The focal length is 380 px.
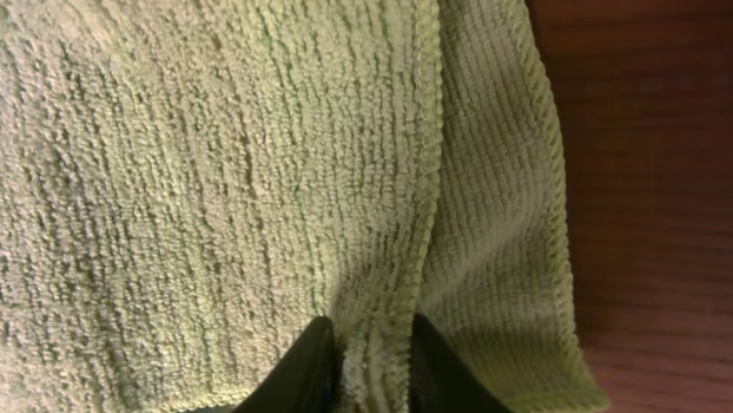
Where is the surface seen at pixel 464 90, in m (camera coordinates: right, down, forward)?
(0.023, -0.027, 0.088)

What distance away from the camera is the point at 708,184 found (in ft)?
0.26

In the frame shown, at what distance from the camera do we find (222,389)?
113mm

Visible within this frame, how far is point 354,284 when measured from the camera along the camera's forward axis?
9.9 centimetres

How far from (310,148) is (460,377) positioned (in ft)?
0.20

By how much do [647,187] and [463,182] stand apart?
39mm

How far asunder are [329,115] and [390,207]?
0.03 metres

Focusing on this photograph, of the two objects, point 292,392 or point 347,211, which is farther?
point 347,211

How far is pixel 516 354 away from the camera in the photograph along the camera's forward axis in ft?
0.32

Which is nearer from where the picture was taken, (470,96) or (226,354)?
(470,96)

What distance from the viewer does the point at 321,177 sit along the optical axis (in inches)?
3.76

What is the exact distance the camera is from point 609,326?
9.2cm

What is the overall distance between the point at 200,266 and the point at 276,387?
55 millimetres

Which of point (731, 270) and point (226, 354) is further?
point (226, 354)

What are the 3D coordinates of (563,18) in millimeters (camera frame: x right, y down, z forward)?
(41, -39, 79)

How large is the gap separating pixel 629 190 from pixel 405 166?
5.0 centimetres

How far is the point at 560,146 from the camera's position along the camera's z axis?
8.5 cm

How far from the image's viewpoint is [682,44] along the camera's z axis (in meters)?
0.07

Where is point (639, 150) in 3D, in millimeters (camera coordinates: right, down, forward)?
(59, -12, 81)

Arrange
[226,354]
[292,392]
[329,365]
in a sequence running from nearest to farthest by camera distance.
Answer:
[292,392]
[329,365]
[226,354]

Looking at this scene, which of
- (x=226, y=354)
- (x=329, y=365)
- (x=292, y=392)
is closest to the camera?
(x=292, y=392)

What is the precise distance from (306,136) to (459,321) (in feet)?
0.20

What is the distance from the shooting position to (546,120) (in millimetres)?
85
